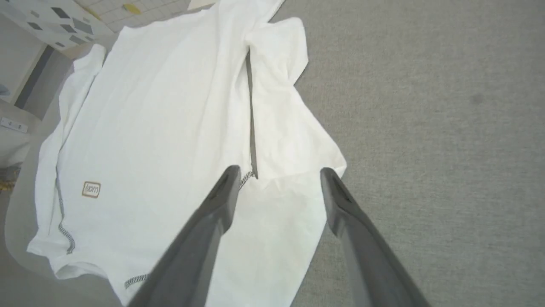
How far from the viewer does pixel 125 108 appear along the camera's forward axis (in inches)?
12.24

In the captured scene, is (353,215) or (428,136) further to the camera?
(428,136)

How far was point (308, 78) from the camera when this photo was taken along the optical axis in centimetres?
23.0

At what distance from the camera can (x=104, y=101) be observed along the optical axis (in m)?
0.340

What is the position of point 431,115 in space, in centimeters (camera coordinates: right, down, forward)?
(14.1, -3.3, 18.4)

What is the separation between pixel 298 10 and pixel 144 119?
0.256 metres

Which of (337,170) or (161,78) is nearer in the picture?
(337,170)

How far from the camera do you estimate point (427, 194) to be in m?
0.164

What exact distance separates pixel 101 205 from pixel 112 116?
135 mm

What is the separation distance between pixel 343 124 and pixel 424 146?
0.228ft

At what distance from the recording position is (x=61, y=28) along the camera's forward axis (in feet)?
3.465

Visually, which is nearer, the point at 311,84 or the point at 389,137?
the point at 389,137

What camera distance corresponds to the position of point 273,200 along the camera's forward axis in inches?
7.68

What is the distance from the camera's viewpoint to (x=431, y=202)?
0.531 feet

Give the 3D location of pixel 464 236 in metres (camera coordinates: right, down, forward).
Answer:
(0.141, 0.062, 0.150)

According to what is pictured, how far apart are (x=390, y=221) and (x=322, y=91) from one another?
13.7 cm

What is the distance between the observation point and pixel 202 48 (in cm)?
30.6

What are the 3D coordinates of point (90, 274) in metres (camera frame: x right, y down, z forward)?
(-0.228, 0.152, 0.250)

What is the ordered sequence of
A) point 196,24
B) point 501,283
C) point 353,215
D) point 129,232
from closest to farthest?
point 353,215
point 501,283
point 129,232
point 196,24

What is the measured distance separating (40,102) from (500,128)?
206.7 cm

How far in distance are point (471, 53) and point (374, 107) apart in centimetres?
10.8

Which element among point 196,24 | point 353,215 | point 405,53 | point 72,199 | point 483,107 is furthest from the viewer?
point 196,24

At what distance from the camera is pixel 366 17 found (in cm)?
24.1
